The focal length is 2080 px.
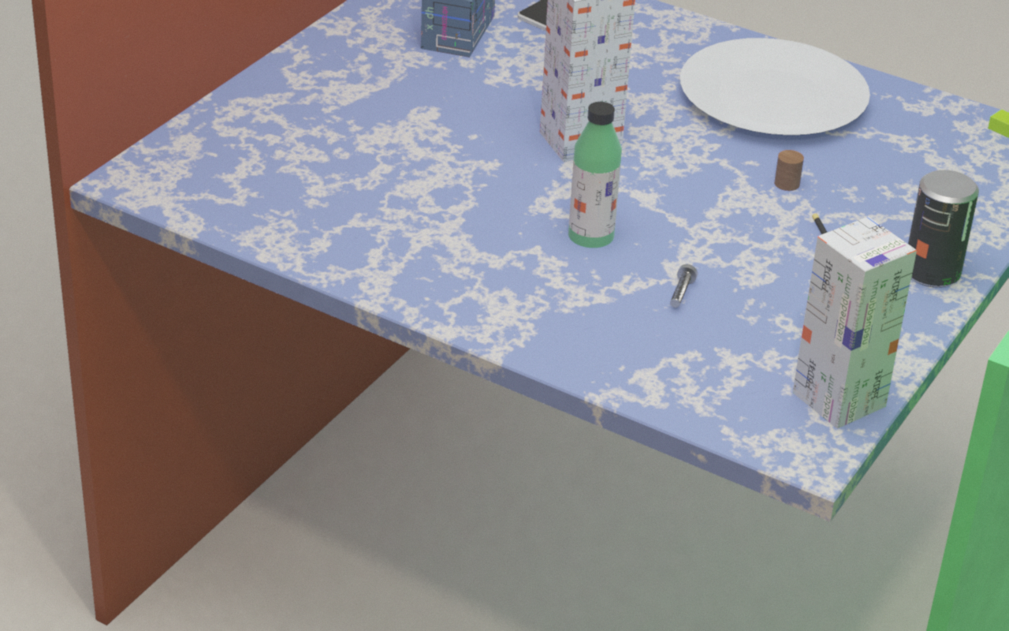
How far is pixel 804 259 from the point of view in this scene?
2.411 m

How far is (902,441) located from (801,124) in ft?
2.673

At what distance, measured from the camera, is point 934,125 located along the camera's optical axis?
2.664 meters

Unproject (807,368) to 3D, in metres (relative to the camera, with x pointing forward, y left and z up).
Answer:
(2.173, -0.316, -0.055)

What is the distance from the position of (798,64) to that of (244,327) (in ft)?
2.783

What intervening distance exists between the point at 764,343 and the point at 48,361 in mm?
1478

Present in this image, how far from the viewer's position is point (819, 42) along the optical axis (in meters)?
4.308

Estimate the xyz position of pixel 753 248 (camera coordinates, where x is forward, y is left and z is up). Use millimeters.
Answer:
(2425, -289, 78)

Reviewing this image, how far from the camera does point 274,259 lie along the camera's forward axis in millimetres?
2365

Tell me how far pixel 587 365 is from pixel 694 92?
57.5 centimetres

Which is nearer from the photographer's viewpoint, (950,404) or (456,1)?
(456,1)

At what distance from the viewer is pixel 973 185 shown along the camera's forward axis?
7.632ft

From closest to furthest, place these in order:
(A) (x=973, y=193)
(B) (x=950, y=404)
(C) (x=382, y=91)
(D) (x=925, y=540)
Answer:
1. (A) (x=973, y=193)
2. (C) (x=382, y=91)
3. (D) (x=925, y=540)
4. (B) (x=950, y=404)

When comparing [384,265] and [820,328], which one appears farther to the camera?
[384,265]

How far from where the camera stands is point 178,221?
241.9 cm

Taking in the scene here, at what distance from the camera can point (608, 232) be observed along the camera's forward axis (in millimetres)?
2406

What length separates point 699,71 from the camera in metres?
2.720
